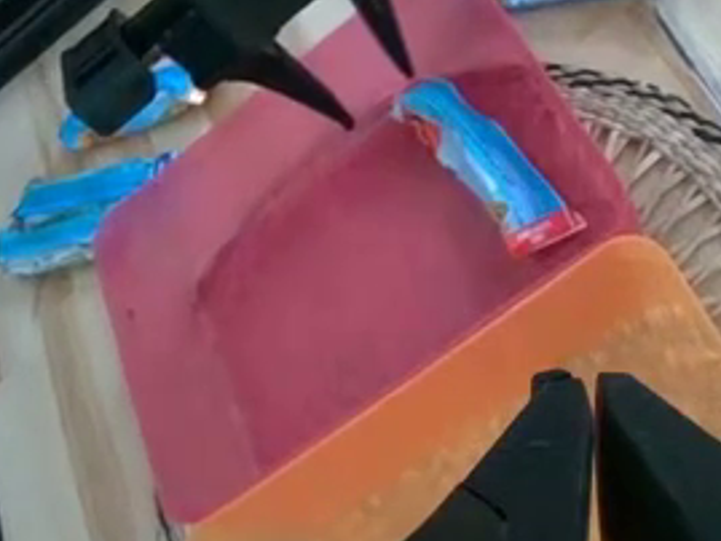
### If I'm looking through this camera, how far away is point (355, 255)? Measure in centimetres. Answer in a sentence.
From where the picture was taken, point (355, 255) is about 48.9 centimetres away.

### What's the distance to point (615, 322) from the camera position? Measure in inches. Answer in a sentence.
Measured from the camera, point (615, 322) is 15.0 inches away.

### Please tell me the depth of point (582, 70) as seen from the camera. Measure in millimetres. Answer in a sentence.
The estimated depth of point (582, 70) from the camera is 446 millimetres.

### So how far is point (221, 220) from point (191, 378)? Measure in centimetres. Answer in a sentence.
A straight line from point (221, 220) to point (191, 378) would be 9.9 centimetres long.

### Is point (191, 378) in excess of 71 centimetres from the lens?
no

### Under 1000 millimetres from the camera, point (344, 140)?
yes

